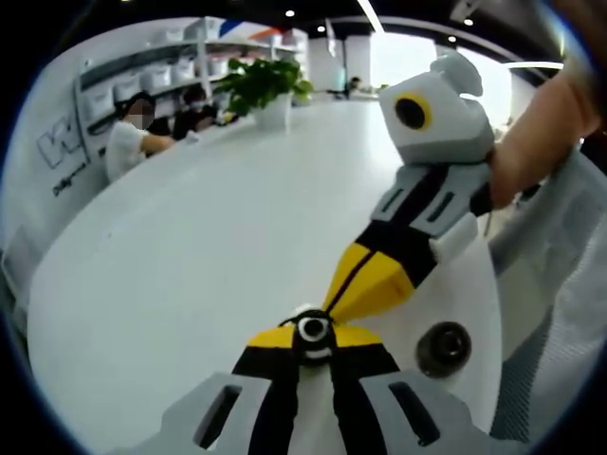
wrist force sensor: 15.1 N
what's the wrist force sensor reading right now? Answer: the wrist force sensor reads 15.1 N.
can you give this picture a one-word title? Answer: teamwork
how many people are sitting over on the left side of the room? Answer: two people
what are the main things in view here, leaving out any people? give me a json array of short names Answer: ["white table", "potted plant", "shelves", "gripper with yellow and black jaws", "handheld grey tool with a yellow tip", "dark round part", "small black and white round part"]
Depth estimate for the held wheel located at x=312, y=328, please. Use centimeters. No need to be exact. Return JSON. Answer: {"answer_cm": 12}
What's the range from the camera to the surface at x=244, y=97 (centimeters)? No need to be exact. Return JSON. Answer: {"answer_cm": 56}
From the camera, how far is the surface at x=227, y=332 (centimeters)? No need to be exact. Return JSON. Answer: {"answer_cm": 14}
